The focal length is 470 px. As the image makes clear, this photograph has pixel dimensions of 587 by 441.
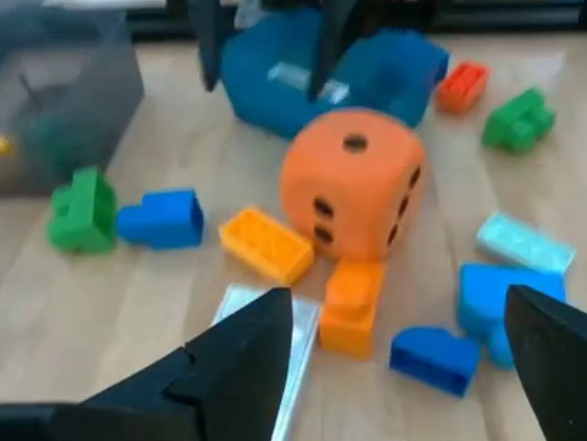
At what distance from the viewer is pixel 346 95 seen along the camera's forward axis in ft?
1.480

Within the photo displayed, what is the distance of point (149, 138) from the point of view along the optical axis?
18.44 inches

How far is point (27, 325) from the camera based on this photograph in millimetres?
337

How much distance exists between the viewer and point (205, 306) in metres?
0.330

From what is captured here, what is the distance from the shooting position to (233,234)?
0.345 meters

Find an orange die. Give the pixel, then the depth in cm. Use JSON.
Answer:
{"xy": [352, 186], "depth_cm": 28.4}

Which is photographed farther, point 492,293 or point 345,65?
point 345,65

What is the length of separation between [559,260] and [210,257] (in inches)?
9.94

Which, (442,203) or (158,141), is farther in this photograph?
(158,141)

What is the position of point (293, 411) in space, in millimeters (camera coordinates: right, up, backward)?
(1, -106, -259)

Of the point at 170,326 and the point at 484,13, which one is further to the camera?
the point at 484,13

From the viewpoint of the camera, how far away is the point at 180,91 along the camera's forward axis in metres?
0.520

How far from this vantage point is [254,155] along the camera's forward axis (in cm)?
43.4

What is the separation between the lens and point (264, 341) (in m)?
0.085

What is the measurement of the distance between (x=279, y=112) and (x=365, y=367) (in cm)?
23.8

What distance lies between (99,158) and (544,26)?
1.710ft

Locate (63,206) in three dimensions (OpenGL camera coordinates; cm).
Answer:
(-17.3, 1.1, -37.8)

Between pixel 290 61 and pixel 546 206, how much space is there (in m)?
0.302
